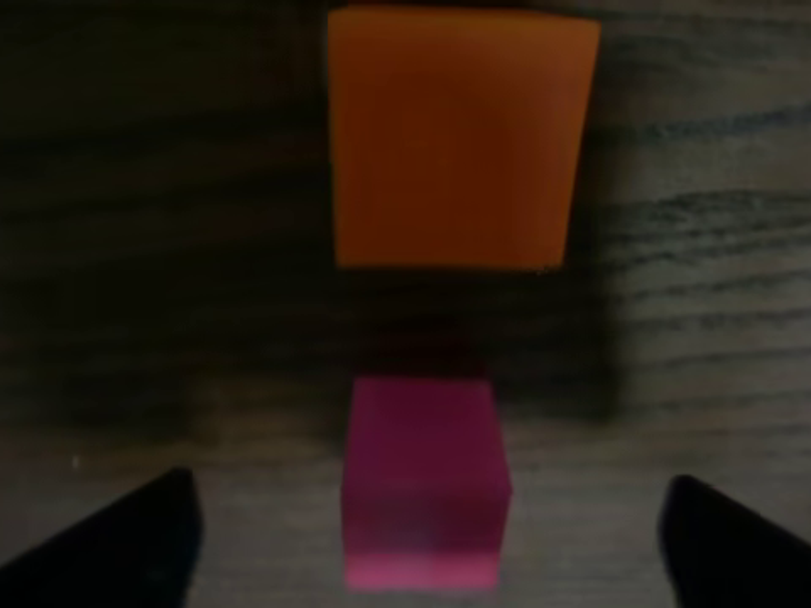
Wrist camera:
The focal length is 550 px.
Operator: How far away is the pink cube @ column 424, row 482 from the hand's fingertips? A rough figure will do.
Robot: about 0.02 meters
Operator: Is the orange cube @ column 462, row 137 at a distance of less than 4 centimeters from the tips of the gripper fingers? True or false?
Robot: false
